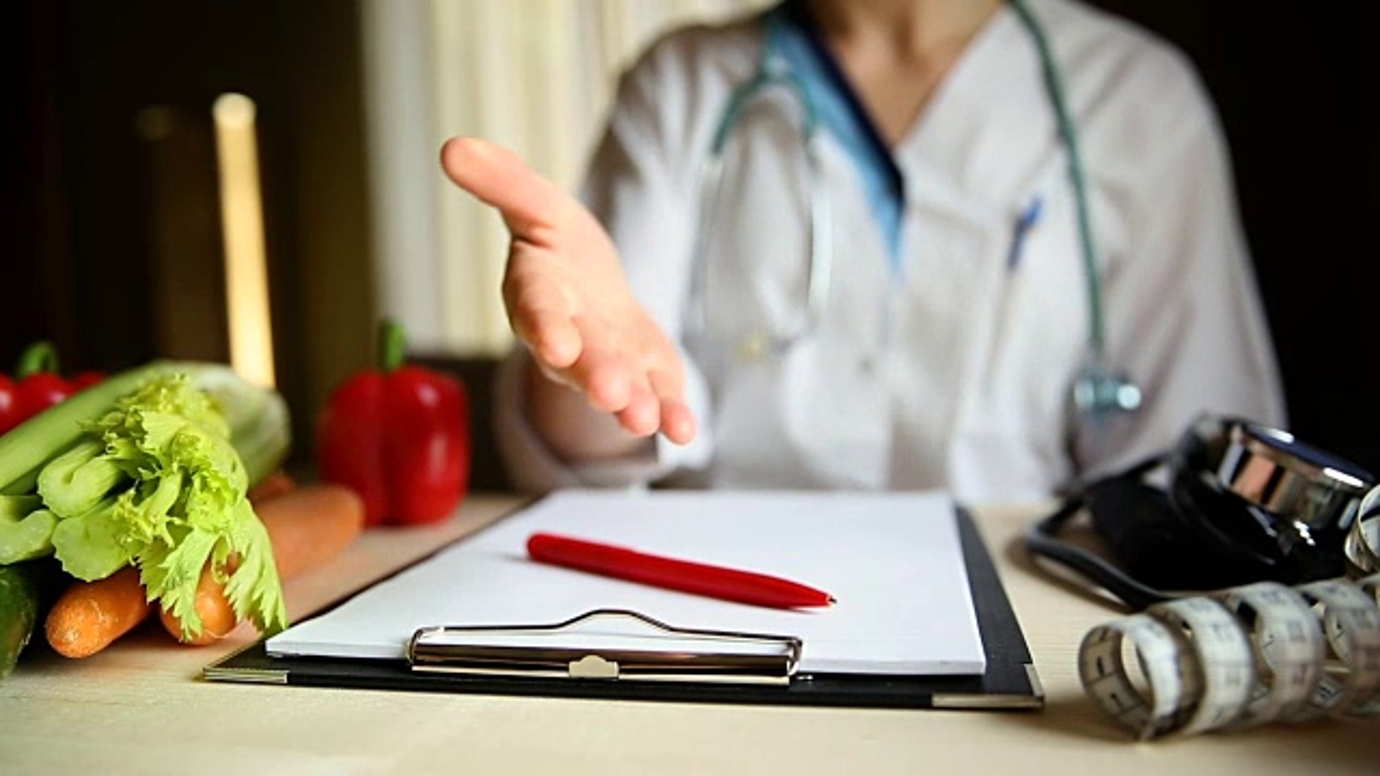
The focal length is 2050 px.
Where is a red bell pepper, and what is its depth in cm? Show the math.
Pixel: (397, 438)
Opposite edges: (382, 324), (415, 524)
Size in the image = sqrt((415 - 382)**2 + (524 - 324)**2) = 203 px
Actual size ~ 9.1 cm
Distance = focal length * actual size / size in the image = 2050 * 9.1 / 203 = 91.9 cm
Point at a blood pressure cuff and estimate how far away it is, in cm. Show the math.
Pixel: (1212, 516)
Opposite edges: (1027, 546), (1372, 486)
Size in the image = sqrt((1372 - 1027)**2 + (546 - 486)**2) = 350 px
Actual size ~ 12.2 cm
Distance = focal length * actual size / size in the image = 2050 * 12.2 / 350 = 71.5 cm
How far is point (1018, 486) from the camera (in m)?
1.072
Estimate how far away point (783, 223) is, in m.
1.083
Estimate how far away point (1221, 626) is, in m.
0.557
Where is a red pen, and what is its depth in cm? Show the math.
Pixel: (673, 572)
Opposite edges: (527, 544), (833, 602)
Size in the image = sqrt((833 - 527)**2 + (602 - 544)**2) = 311 px
Actual size ~ 10.5 cm
Distance = focal length * actual size / size in the image = 2050 * 10.5 / 311 = 69.2 cm
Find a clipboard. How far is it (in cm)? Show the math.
Pixel: (695, 675)
Opposite edges: (203, 675), (1031, 662)
Size in the image = sqrt((1031 - 203)**2 + (675 - 662)**2) = 828 px
Actual size ~ 24.7 cm
Distance = focal length * actual size / size in the image = 2050 * 24.7 / 828 = 61.2 cm
